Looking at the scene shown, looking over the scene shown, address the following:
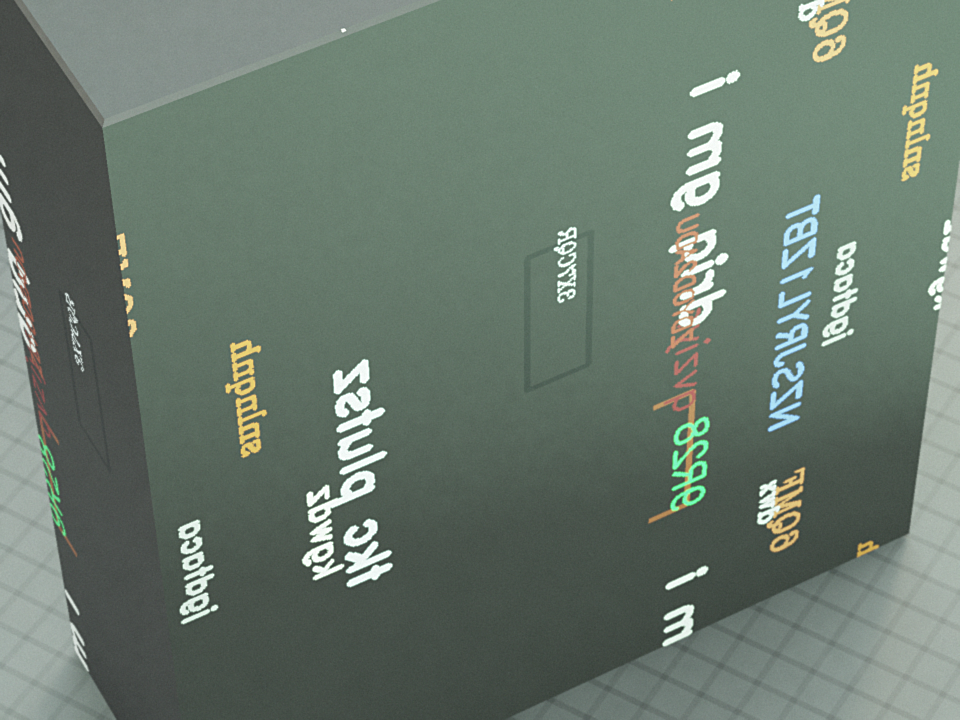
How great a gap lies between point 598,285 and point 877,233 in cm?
6.3

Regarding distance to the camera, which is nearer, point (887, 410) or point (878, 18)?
point (878, 18)

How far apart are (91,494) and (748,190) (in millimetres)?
133

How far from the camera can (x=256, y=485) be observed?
0.578 m

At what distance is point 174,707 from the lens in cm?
61.4

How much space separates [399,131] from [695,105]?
6.1cm

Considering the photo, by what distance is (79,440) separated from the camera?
0.600 m

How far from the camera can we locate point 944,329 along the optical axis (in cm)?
74.1

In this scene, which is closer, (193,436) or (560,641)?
(193,436)

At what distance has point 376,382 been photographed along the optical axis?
0.575m

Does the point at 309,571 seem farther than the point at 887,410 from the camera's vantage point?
No

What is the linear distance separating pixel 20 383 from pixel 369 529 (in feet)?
0.511

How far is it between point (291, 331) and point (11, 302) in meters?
0.209

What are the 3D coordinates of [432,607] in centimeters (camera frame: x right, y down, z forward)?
(-0.9, 4.7, 63.0)

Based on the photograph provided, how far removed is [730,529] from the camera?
66.4cm

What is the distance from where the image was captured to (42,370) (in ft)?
1.990

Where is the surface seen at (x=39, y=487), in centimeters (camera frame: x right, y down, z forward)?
(-9.5, 2.7, 71.3)

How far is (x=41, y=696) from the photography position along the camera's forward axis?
2.216 feet

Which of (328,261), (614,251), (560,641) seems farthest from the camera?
(560,641)

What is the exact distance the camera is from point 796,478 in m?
0.664

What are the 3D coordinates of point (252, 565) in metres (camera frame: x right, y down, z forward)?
(-0.041, 0.037, 0.592)

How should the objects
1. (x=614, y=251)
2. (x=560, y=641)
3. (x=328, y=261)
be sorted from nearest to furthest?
(x=328, y=261)
(x=614, y=251)
(x=560, y=641)

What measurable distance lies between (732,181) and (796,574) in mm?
128
